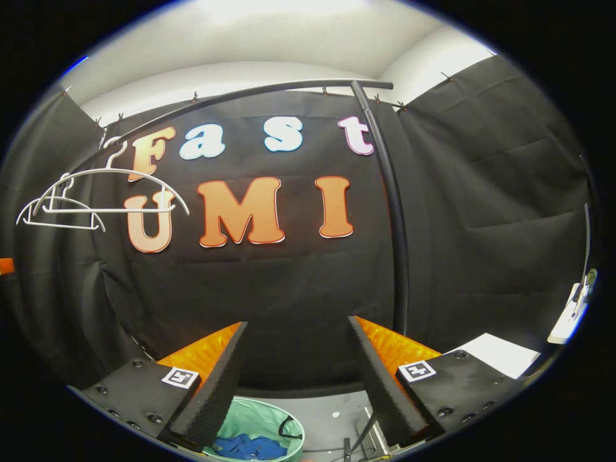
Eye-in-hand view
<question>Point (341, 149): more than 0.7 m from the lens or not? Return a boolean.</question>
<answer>True</answer>
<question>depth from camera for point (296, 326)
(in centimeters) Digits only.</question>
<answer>93.9</answer>
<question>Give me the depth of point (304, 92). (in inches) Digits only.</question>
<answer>42.9</answer>
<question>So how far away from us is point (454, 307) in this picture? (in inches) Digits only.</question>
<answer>38.1</answer>
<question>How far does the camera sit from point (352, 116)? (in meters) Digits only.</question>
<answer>1.129</answer>
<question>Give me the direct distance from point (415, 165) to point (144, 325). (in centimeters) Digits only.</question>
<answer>197.9</answer>
